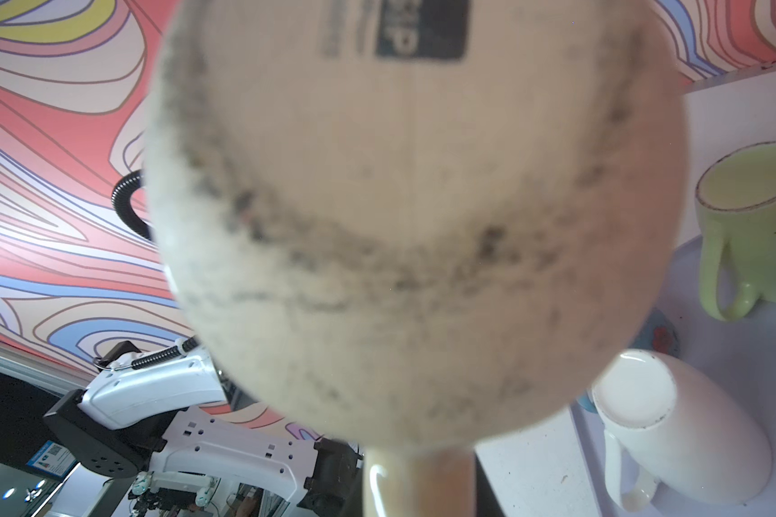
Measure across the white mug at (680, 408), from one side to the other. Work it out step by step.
Real size ≈ 9.2 cm
Edges: (676, 358), (687, 495)
Size in the image = √((687 - 676)² + (495 - 358)²) = 137 px
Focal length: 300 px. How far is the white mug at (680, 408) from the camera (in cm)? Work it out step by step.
Distance = focal length × real size / size in the image = 300 × 9.2 / 137 = 20.1 cm
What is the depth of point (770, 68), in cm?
37.0
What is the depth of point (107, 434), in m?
0.325
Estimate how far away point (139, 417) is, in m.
0.327
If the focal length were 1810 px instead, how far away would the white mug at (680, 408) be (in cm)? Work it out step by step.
Distance = focal length × real size / size in the image = 1810 × 9.2 / 137 = 121.5 cm
